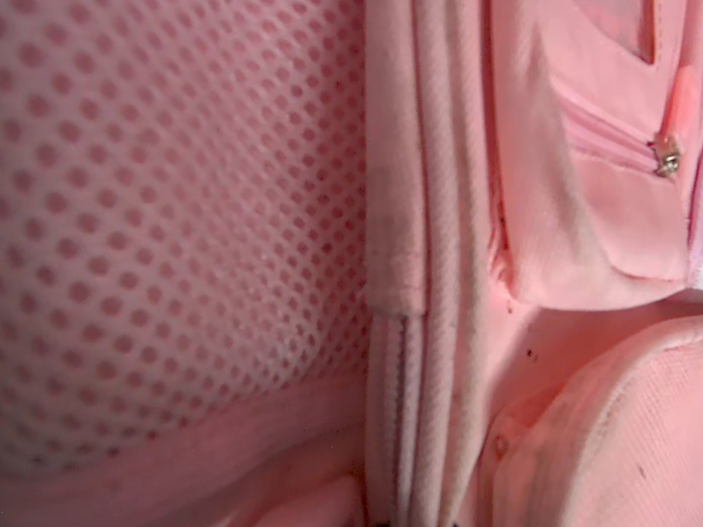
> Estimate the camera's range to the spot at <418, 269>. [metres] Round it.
Depth: 0.08 metres.
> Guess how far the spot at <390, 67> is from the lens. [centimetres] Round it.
It's 7 centimetres away.
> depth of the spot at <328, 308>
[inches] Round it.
That's 3 inches.
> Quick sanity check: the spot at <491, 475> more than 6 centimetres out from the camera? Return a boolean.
true
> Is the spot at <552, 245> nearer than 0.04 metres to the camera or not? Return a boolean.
false
